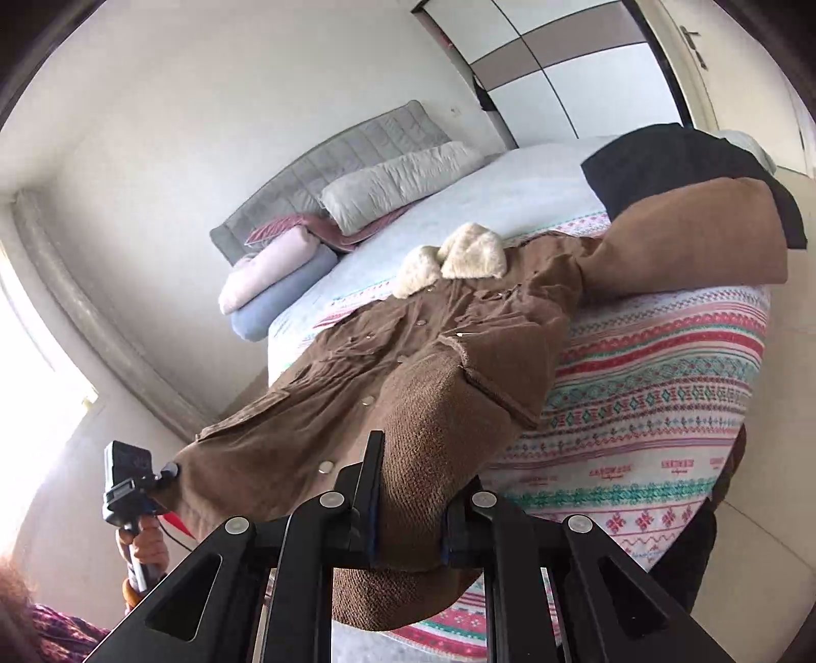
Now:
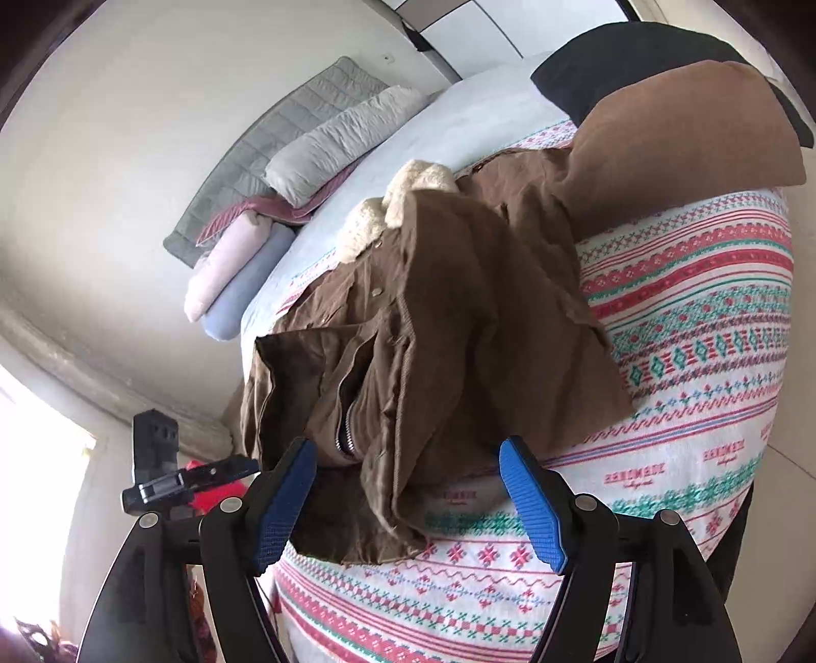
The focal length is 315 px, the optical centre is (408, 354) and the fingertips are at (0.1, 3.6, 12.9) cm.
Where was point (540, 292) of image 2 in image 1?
[555, 350]
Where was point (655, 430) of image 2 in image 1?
[626, 443]
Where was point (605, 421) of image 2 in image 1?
[592, 432]
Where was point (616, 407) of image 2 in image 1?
[601, 426]
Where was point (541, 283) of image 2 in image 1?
[558, 342]
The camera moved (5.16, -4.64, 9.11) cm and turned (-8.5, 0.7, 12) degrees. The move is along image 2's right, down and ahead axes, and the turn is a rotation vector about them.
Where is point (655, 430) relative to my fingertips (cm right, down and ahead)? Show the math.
In image 1: (626, 443)
Lens distortion: too large to triangulate
Estimated depth ≈ 15.8 cm
Right of the camera ≈ 16.5 cm
Down from the camera ≈ 5.1 cm
Offset = (right, down, depth) - fingertips = (16.5, 5.1, 15.8) - (0.1, 3.6, 12.9) = (16.4, 1.5, 2.9) cm
If I closed now, would that point be between the fingertips? no
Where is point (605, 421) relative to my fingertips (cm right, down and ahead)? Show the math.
In image 1: (592, 432)
Lens distortion: large, but it mostly cancels out here
Without the rotation = (592, 432) rotated by (8.5, -0.7, -12) degrees = (591, 346)
Disparity in y = 346 - 421 = -75 px
Pixels from centre = 346 - 354 = -8 px
Depth = (focal length * move down - pixels from centre * move ahead) / disparity = (315 * (-4.64) - (-8) * 9.11) / (-75) = (-1461.6 - (-72.88)) / (-75) = -1388.72 / (-75) = 18.5 cm
Right of the camera ≈ 13.7 cm
Down from the camera ≈ 4.6 cm
Offset = (right, down, depth) - fingertips = (13.7, 4.6, 18.5) - (0.1, 3.6, 12.9) = (13.6, 1.0, 5.6) cm
If I closed now, would that point be between the fingertips? no
